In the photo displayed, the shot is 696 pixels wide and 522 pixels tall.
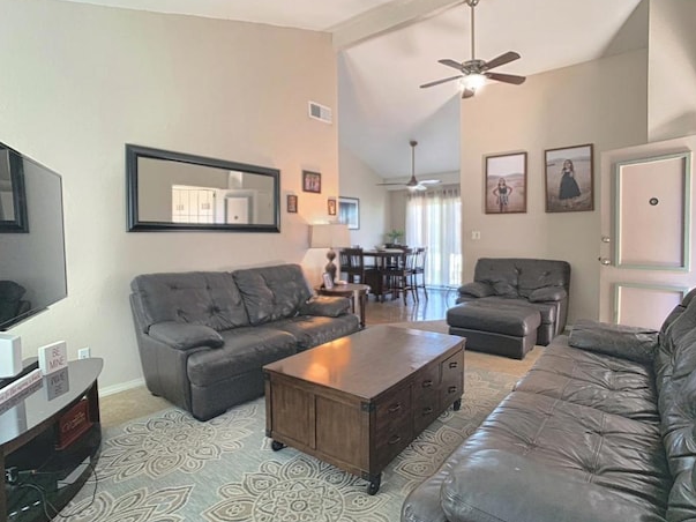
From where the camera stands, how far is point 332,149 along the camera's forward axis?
4.96 meters

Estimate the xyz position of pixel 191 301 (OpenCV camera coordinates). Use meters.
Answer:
(-1.27, 0.33, 3.14)

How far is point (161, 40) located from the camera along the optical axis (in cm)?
323

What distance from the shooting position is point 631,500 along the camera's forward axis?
91 centimetres

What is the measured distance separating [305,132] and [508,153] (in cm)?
272

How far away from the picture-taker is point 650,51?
3588mm

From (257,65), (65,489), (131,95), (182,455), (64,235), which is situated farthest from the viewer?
(257,65)

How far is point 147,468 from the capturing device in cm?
204

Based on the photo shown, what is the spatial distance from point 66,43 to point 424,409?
3.46 meters

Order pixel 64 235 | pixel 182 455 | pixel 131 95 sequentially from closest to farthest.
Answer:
pixel 182 455
pixel 64 235
pixel 131 95

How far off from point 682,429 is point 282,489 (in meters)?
1.63

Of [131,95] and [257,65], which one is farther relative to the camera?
[257,65]

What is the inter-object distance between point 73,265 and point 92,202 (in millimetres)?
483

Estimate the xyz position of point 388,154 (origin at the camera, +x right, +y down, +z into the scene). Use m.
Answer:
(0.87, -2.29, 8.27)

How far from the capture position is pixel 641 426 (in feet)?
5.20

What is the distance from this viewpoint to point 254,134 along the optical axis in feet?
13.1

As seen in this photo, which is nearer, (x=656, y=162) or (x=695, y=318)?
(x=695, y=318)

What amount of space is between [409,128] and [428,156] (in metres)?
1.22

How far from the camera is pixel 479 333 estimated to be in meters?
3.91

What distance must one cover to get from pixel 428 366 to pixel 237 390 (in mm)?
1341

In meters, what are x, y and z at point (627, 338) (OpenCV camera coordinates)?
(1.71, 0.48, 2.36)

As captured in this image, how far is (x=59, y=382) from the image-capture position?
6.50 ft
